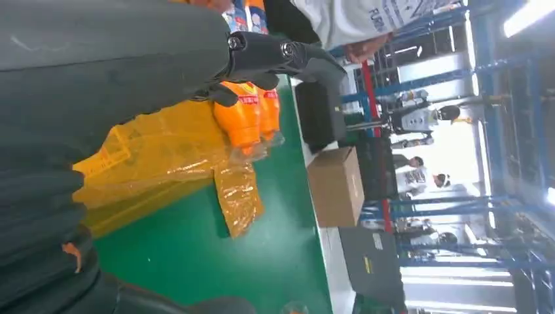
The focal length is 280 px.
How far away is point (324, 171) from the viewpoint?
844 mm

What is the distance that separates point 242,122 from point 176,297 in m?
0.26

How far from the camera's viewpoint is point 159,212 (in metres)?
0.35

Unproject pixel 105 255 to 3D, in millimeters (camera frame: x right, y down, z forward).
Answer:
(-177, 98, 279)

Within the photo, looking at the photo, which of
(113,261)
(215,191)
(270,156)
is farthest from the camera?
(270,156)

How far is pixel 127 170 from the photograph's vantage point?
30.6 cm

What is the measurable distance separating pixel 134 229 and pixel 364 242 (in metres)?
0.87

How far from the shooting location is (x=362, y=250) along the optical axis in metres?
1.02

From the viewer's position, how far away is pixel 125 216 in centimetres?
30.5

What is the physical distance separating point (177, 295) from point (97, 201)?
0.525 feet

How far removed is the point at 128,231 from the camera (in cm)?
30.6

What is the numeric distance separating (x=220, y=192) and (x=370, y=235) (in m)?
0.71

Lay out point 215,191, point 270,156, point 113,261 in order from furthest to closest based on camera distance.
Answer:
point 270,156
point 215,191
point 113,261

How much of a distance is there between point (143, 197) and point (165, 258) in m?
0.08

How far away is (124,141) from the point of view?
0.31m

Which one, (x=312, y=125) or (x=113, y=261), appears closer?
(x=113, y=261)

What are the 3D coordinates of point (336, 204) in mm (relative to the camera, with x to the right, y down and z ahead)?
(168, 139, 849)

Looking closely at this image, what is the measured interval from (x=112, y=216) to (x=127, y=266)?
0.06 metres

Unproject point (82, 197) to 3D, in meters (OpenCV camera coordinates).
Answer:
(-0.187, 0.036, 0.261)

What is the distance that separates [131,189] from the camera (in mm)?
308

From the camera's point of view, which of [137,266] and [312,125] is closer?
[137,266]

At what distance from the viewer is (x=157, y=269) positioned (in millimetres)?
331

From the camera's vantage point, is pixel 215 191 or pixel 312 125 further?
pixel 312 125
